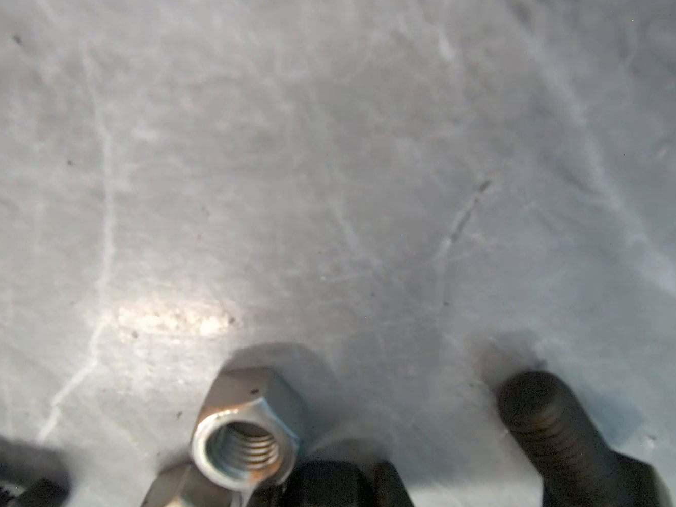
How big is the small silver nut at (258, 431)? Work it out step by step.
Actual size ~ 2.4 cm
Edges: (198, 414), (301, 444)
Apparent size = sqrt((301 - 198)**2 + (444 - 414)**2) = 107 px
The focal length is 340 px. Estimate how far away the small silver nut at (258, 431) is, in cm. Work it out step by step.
Depth = focal length * actual size / apparent size = 340 * 2.4 / 107 = 7.6 cm
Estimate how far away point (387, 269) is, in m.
0.074
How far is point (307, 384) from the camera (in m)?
0.084
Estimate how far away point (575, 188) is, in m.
0.067
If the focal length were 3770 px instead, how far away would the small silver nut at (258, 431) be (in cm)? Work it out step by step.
Depth = focal length * actual size / apparent size = 3770 * 2.4 / 107 = 84.6 cm
